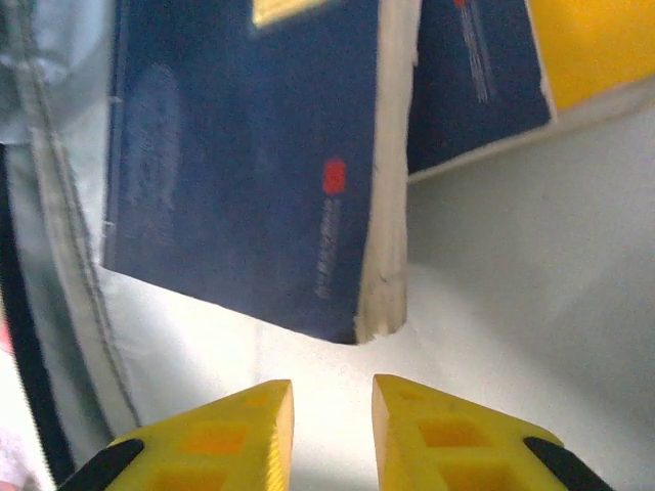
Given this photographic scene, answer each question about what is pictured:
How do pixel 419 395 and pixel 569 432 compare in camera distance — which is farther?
pixel 569 432

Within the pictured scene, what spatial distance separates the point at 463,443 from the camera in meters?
0.071

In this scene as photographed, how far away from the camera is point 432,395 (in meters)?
0.079

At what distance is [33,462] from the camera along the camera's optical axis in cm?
29.0

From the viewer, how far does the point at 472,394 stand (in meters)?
0.123

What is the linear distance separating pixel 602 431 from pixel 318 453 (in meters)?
0.104

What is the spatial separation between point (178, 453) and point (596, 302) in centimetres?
10.2

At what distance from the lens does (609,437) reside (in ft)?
0.339

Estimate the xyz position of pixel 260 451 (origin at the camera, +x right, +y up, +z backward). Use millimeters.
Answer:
(-11, -33, -63)

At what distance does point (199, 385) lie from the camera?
0.196 m

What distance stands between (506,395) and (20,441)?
0.354 m

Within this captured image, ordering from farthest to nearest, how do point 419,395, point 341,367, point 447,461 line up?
point 341,367
point 419,395
point 447,461

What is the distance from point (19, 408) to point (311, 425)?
26.8cm

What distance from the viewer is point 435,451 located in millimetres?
60

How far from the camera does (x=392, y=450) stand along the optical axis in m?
0.071

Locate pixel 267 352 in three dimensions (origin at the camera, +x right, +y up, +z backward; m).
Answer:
(-0.027, -0.046, -0.172)

